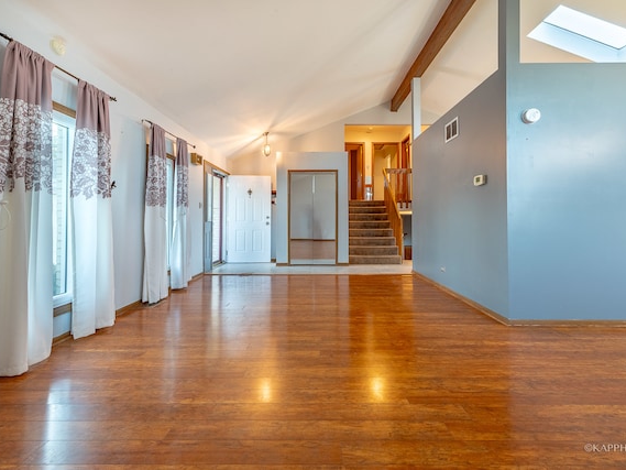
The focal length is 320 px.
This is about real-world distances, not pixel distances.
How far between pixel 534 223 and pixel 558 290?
2.31 feet

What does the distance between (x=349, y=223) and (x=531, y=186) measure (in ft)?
18.1

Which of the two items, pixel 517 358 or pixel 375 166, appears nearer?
pixel 517 358

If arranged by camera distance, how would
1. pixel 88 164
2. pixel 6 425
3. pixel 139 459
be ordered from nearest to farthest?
pixel 139 459, pixel 6 425, pixel 88 164

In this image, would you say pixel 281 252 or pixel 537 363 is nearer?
pixel 537 363

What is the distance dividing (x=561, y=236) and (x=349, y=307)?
236 cm

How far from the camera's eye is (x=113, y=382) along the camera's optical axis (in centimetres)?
209

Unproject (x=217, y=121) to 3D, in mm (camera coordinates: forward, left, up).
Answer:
(5523, 1646, 1964)

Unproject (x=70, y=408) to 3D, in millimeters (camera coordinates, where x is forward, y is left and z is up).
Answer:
(1804, 1345, -968)

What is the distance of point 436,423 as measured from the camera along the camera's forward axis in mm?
1596

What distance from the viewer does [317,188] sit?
763 cm

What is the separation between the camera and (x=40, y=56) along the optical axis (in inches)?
94.5

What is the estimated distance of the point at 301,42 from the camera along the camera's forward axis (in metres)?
4.13

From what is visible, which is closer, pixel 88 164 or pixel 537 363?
pixel 537 363

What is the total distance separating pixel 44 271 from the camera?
243cm

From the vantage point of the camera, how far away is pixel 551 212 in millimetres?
3092

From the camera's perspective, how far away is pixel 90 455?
1436mm

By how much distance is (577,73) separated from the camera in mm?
3068

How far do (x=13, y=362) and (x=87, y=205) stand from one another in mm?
1368

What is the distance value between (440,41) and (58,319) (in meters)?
6.20

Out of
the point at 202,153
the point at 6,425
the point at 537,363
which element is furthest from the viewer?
the point at 202,153

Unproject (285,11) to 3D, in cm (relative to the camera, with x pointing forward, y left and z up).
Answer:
(341, 29, 241)

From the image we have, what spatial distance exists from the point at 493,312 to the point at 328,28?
13.1 ft
